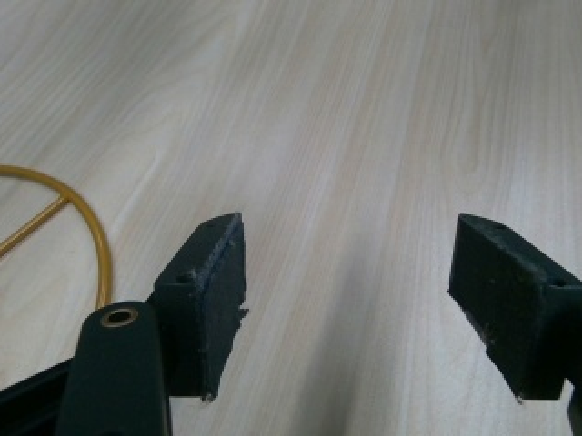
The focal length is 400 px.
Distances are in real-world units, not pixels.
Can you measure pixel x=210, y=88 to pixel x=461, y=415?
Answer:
Going straight from pixel x=210, y=88 to pixel x=461, y=415 covers 21.0 cm.
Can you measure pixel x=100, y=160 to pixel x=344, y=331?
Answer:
Going straight from pixel x=100, y=160 to pixel x=344, y=331 covers 15.2 cm.
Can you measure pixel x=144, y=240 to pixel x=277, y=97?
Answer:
Going straight from pixel x=144, y=240 to pixel x=277, y=97 covers 11.0 cm.
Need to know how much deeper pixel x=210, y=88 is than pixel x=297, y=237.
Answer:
The camera's distance to pixel x=210, y=88 is greater than its distance to pixel x=297, y=237 by 5.2 cm.
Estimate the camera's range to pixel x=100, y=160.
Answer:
In this image, the depth of pixel x=100, y=160 is roughly 21.1 cm.
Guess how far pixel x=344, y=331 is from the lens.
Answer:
Pixel x=344, y=331 sits 16.2 cm from the camera.
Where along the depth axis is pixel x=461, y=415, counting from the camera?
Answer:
In this image, the depth of pixel x=461, y=415 is roughly 14.4 cm.
